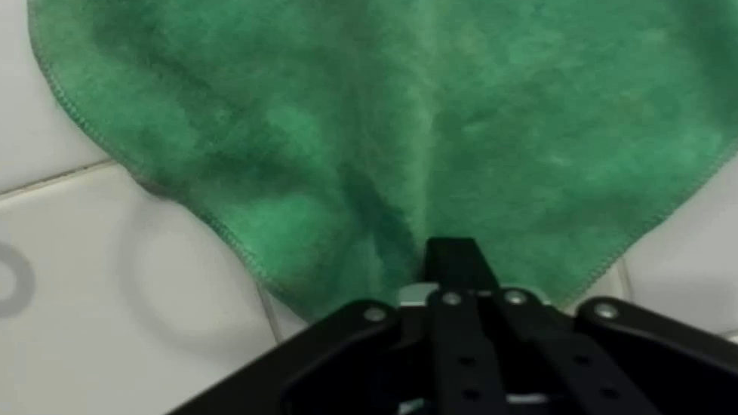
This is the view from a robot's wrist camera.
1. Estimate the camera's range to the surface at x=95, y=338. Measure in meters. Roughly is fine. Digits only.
0.19
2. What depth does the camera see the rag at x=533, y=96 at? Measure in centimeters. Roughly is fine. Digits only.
16
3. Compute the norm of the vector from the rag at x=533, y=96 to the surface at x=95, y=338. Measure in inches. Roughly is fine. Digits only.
6
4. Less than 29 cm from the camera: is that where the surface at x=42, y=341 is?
yep
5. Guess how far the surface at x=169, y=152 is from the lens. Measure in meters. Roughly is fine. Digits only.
0.17
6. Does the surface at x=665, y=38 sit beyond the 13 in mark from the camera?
nope
